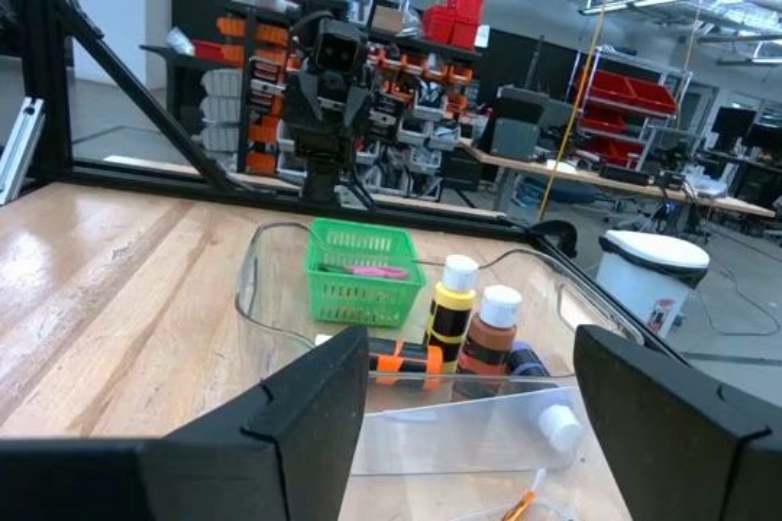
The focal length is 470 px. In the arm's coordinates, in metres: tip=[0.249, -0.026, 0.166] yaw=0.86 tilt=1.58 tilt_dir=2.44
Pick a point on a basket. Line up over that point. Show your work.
Basket: at (354, 298)
Spot straight below the gripper: below the image
Gap right in the image ≈ -0.053 m
Gap up in the image ≈ 0.303 m
Image right, in the arm's axes = (cos(yaw), sin(yaw)) = (cos(0.86), sin(0.86)) = (0.652, 0.758)
Image up, in the arm's axes = (-sin(yaw), cos(yaw)) = (-0.758, 0.652)
Move = gap right · image right + gap up · image up = -0.053 · (0.652, 0.758) + 0.303 · (-0.758, 0.652) = (-0.264, 0.157) m
Goal = tip + move = (0.249, -0.026) + (-0.264, 0.157) = (-0.015, 0.131) m
Distance to move = √((-0.264)² + 0.157²) = 0.307 m
Lined up before moving (within 0.02 m)? 0.307 ≥ 0.02, so no
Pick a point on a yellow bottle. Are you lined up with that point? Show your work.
Yellow bottle: at (453, 301)
Spot straight below the gripper: below the image
Gap right in the image ≈ 0.031 m
Gap up in the image ≈ 0.246 m
Image right, in the arm's axes = (cos(yaw), sin(yaw)) = (cos(0.86), sin(0.86)) = (0.652, 0.758)
Image up, in the arm's axes = (-sin(yaw), cos(yaw)) = (-0.758, 0.652)
Move = gap right · image right + gap up · image up = 0.031 · (0.652, 0.758) + 0.246 · (-0.758, 0.652) = (-0.166, 0.184) m
Goal = tip + move = (0.249, -0.026) + (-0.166, 0.184) = (0.083, 0.158) m
Distance to move = √((-0.166)² + 0.184²) = 0.248 m
Lined up (within 0.02 m)? 0.248 ≥ 0.02, so no
